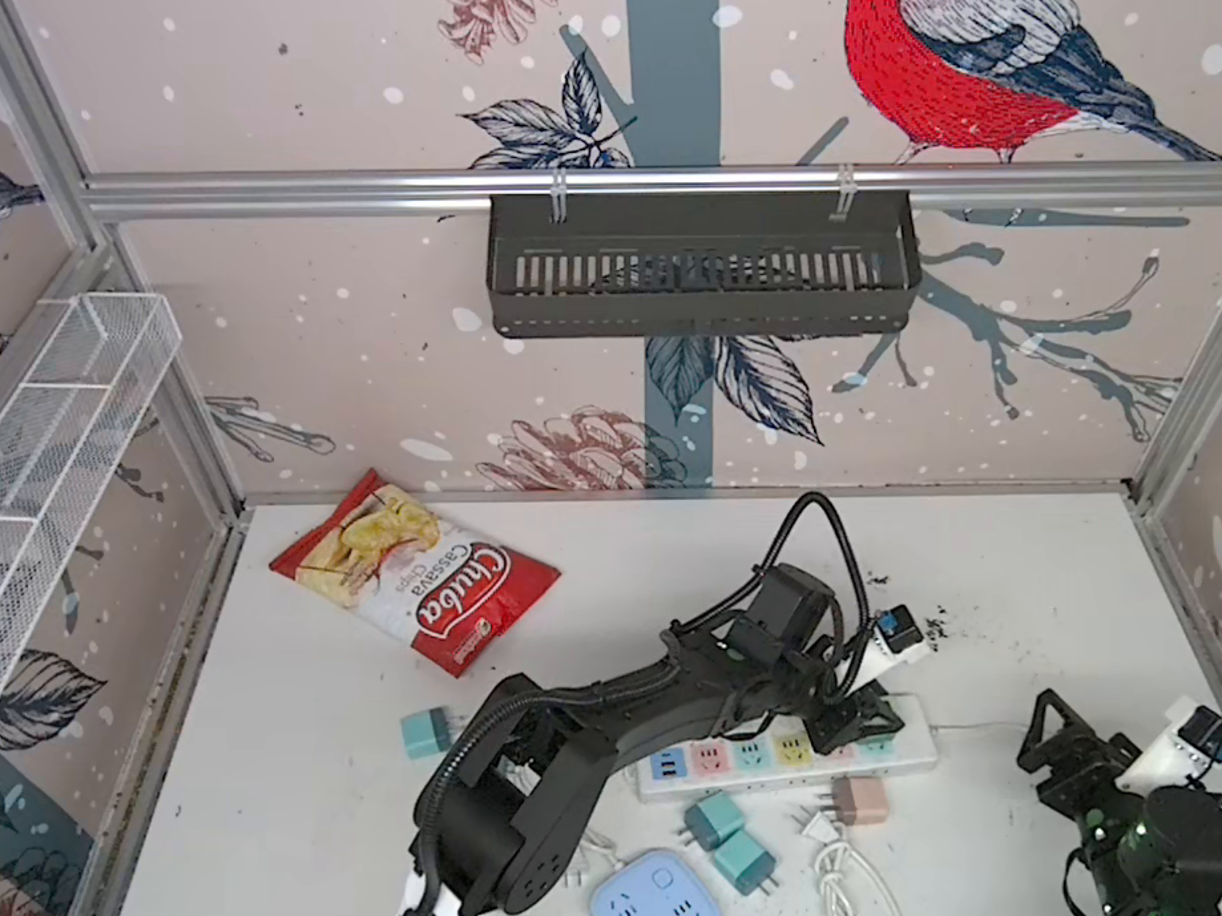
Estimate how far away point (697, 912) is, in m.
0.86
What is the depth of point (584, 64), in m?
0.89
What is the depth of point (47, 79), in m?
0.87
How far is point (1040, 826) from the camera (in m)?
0.94
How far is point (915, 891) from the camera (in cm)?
89.9
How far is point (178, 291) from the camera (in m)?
1.05
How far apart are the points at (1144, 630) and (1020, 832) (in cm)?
32.2
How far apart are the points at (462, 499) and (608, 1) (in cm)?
60.9
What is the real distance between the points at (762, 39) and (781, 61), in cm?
2.6
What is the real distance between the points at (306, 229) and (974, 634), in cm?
84.6
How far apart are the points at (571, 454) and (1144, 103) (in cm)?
71.1
